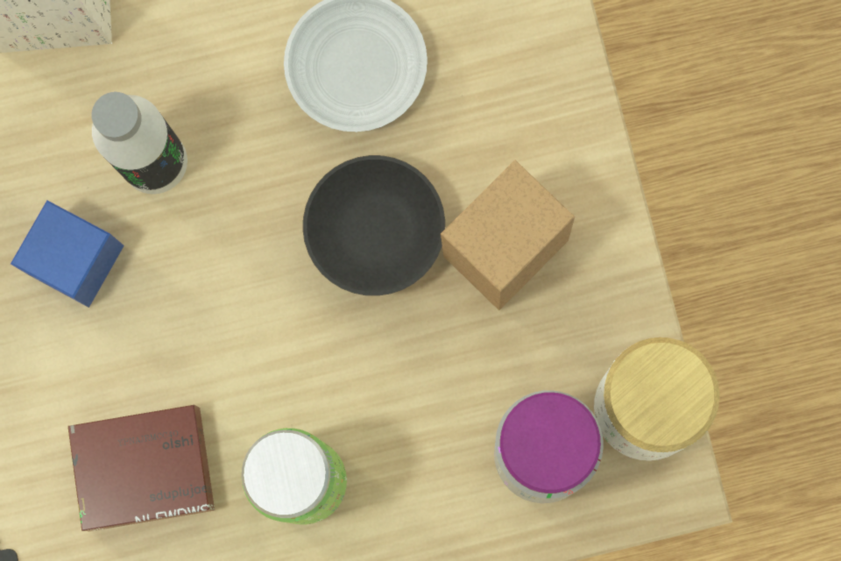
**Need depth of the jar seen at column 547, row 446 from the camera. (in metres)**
About 1.10 metres.

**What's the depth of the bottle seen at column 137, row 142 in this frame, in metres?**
It's 1.17 metres away.

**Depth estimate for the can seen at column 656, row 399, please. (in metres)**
Estimated at 1.14 metres.

